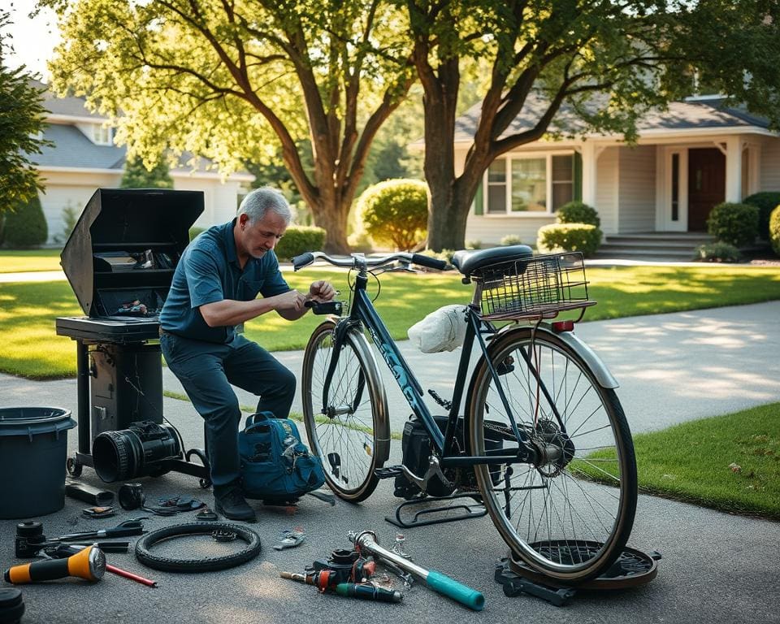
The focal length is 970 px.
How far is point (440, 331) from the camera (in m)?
4.613
